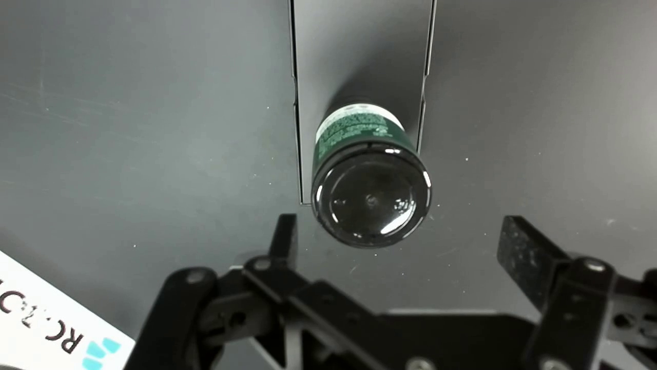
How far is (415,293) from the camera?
48.3cm

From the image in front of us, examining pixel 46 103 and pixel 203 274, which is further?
pixel 46 103

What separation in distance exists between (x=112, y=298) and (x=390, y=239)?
435mm

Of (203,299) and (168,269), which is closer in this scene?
(203,299)

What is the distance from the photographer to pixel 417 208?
0.650 ft

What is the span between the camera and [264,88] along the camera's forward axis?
0.362 meters

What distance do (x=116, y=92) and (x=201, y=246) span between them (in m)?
0.190

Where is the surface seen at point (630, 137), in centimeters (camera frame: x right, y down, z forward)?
(30.9, -5.1, 38.8)

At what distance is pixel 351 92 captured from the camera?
0.938 feet

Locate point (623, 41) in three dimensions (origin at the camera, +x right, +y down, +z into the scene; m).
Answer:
(0.267, -0.132, 0.344)

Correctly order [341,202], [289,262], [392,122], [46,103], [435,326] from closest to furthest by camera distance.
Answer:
[435,326] → [289,262] → [341,202] → [392,122] → [46,103]

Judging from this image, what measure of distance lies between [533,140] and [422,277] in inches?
8.02

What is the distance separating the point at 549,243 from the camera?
0.132 metres

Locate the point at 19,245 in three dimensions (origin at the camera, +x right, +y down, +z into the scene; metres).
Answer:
(-0.369, 0.070, 0.447)

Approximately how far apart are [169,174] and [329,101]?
0.213m

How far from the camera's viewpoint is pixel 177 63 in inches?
13.83

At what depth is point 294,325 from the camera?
0.306 ft

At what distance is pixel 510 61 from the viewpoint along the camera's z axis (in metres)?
0.352

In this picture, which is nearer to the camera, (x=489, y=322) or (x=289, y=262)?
(x=489, y=322)

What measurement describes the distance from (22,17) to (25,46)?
0.082 feet

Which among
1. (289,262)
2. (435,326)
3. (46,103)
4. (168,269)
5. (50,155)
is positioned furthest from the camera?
(168,269)

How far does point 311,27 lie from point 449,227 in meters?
0.280

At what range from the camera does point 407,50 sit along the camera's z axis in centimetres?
27.2
